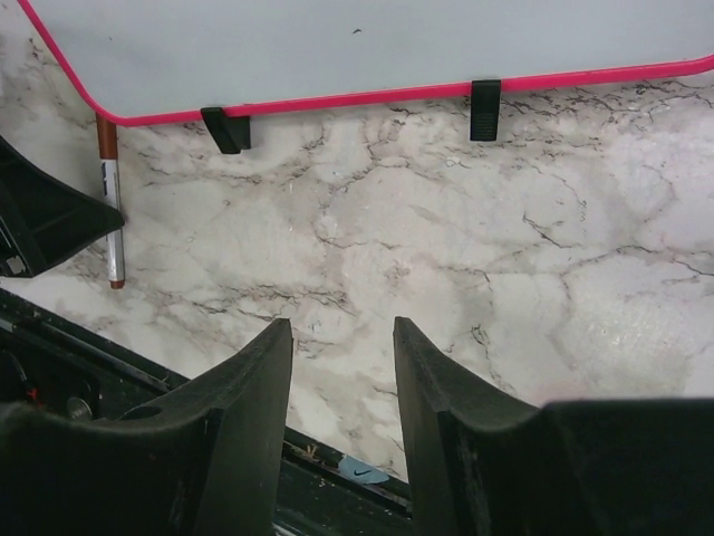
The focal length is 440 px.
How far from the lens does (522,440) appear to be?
39 mm

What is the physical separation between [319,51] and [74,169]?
0.795 feet

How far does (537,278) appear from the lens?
0.798ft

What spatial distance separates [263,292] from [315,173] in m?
0.091

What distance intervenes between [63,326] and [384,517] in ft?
1.071

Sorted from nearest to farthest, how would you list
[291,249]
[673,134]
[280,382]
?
[280,382], [673,134], [291,249]

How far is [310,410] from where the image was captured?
317 millimetres

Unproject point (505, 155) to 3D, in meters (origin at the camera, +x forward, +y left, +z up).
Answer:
(0.234, -0.078, 0.061)

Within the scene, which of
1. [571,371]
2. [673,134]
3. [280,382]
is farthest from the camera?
[571,371]

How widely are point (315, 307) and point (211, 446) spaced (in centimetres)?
22.8

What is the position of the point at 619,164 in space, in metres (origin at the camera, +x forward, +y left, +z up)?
(0.217, -0.130, 0.053)

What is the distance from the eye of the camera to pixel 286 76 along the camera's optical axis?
0.744 feet

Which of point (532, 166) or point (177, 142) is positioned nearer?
point (532, 166)

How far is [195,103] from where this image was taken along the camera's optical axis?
0.253 m

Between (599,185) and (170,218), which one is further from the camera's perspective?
(170,218)

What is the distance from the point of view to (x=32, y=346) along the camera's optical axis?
40.6 cm

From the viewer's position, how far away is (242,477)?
8.4 centimetres

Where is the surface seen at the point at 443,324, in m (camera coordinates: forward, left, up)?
(0.268, -0.051, -0.033)

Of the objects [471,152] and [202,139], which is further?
[202,139]

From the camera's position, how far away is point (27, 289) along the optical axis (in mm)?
393

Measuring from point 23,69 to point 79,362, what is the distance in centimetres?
24.6

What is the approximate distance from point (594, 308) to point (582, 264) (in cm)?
2.6

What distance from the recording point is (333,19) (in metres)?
0.201
